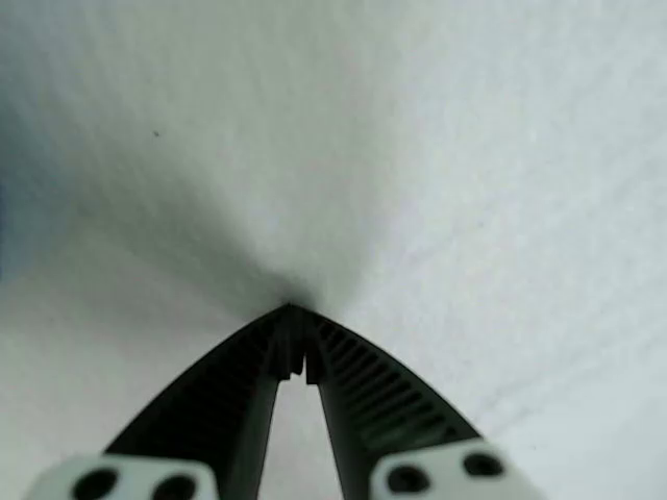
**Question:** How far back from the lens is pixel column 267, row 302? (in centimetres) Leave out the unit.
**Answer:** 14.3

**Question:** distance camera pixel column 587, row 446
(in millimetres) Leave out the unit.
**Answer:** 193

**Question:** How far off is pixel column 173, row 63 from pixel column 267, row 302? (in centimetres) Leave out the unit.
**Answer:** 7.0

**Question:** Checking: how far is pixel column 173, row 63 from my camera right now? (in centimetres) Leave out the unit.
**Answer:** 10.6

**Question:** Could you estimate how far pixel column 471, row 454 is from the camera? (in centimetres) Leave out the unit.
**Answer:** 7.5

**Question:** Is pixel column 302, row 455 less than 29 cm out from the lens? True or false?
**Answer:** true

